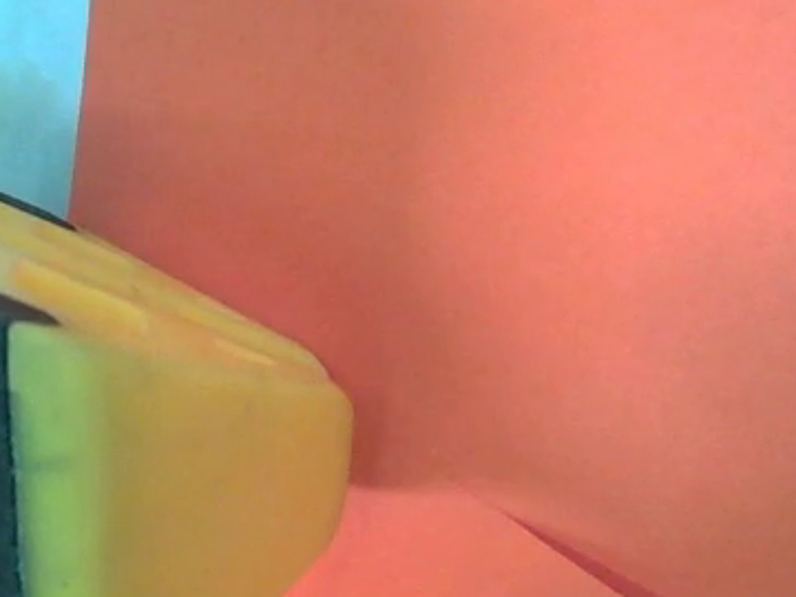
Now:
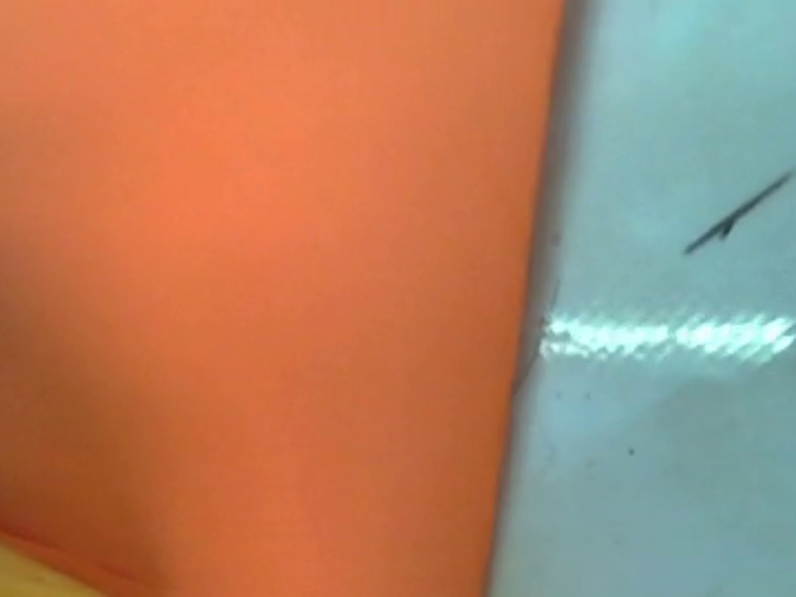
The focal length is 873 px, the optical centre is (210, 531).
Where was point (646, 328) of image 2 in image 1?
out of view
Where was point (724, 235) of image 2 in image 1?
out of view
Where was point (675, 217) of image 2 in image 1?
out of view
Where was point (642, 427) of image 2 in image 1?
out of view
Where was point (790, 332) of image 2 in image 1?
out of view
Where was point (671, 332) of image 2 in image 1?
out of view
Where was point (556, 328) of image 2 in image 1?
out of view
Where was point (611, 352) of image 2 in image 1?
out of view
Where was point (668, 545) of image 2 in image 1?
out of view
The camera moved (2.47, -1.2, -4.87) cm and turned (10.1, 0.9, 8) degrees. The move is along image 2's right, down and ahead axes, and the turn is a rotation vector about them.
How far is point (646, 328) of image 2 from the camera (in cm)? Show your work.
Same point in image 1: out of view, so can't triangulate
Estimated depth ≈ 8.7 cm
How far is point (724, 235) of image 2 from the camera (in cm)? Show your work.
Same point in image 1: out of view, so can't triangulate
Estimated depth ≈ 8.1 cm
